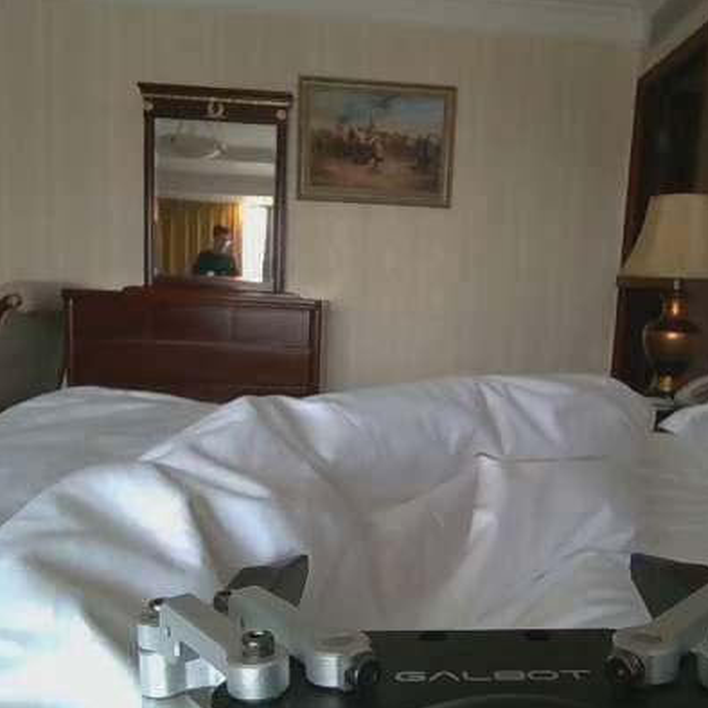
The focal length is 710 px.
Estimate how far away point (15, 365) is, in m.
3.056
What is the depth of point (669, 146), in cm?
352.4
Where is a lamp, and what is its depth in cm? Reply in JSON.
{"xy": [678, 245], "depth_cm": 239.4}
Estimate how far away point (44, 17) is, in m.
3.357
